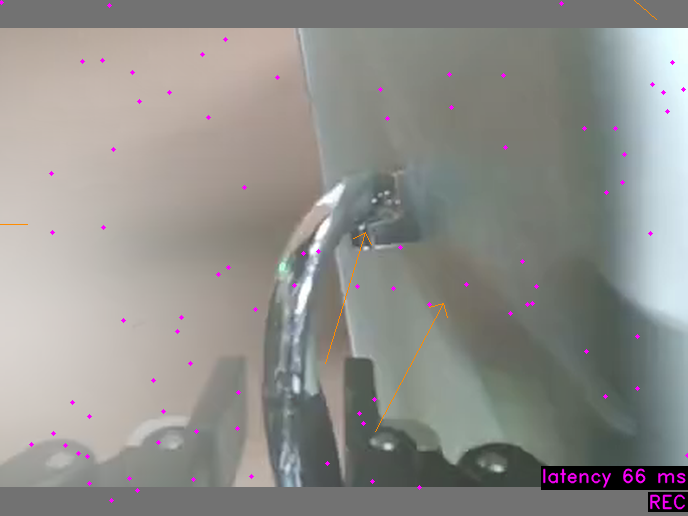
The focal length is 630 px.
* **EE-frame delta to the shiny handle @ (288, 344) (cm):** 0.1 left, then 1.6 up, then 0.9 back
